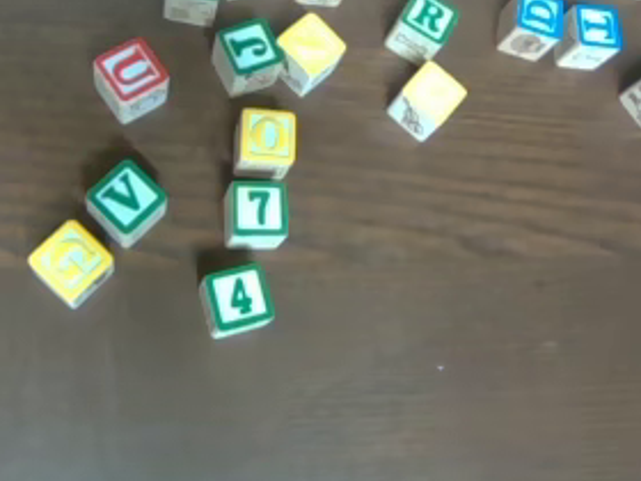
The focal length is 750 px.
After rotating the image a quarter turn to the left, would the wooden block @ (x=72, y=262) sit above or below the yellow block @ (x=312, y=44)?

below

To shift a digital zoom from framing the wooden block @ (x=72, y=262) to framing the yellow block @ (x=312, y=44), which horizontal direction must the view pan in the image, left or right?

right

